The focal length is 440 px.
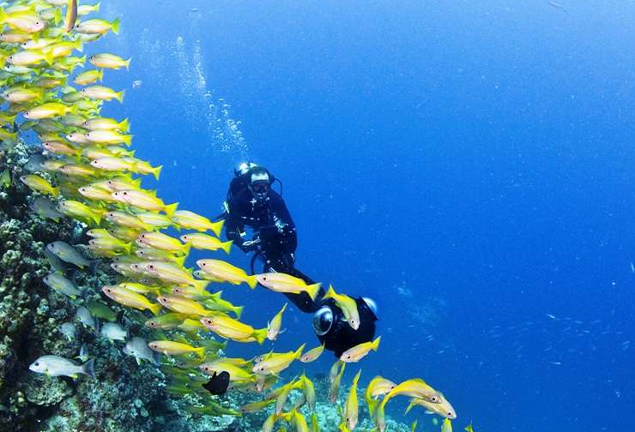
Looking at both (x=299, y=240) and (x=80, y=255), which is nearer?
(x=80, y=255)

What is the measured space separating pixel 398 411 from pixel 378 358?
9.33 meters

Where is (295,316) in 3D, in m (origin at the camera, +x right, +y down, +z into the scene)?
(-1.66, 7.58, 32.63)

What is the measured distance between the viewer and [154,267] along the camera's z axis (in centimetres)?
441

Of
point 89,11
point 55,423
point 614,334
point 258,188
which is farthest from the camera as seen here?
point 614,334

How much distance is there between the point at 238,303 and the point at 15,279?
2307 cm

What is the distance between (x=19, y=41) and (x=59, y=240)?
7.78 feet

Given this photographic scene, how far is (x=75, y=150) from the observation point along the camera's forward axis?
4.92 m

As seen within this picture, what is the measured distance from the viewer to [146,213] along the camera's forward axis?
4668mm

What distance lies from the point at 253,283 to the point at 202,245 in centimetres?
66

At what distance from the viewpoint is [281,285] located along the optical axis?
4.36m

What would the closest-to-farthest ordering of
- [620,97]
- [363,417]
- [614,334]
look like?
[363,417] < [614,334] < [620,97]

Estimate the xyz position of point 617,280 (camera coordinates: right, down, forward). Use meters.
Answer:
(45.46, 10.06, 68.66)

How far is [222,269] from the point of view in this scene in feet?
14.7

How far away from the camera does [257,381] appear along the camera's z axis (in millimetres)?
4666

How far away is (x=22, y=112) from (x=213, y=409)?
13.6 feet

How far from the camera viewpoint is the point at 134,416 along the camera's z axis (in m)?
4.93

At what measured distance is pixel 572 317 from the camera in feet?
214

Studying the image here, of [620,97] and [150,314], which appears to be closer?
[150,314]

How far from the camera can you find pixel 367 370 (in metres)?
25.3

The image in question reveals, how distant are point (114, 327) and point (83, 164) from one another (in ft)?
6.25

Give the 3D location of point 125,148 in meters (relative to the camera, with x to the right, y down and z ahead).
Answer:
(-2.45, -0.84, 5.67)
